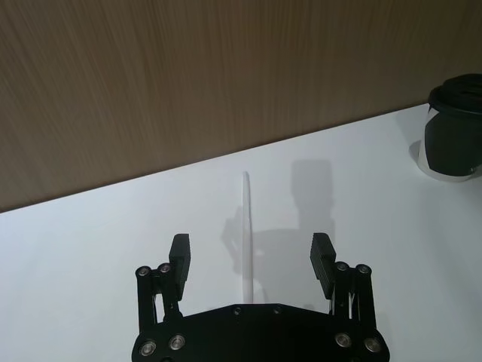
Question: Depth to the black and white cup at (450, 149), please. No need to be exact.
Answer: about 335 mm

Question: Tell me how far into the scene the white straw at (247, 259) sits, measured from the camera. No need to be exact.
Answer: about 296 mm

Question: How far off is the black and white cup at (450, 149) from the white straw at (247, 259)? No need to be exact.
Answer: about 262 mm

